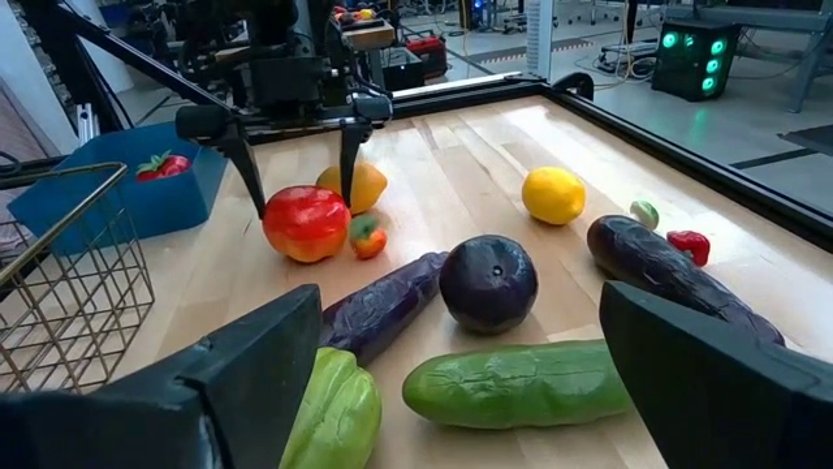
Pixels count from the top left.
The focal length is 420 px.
Q: If the cucumber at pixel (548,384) should be pushed away from the long purple eggplant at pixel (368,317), do the fingers go on its left or right side in the camera image?
A: Left
Q: Once the picture is given a quarter turn to the right, is the cucumber positioned lower or higher than the long purple eggplant?
A: Lower
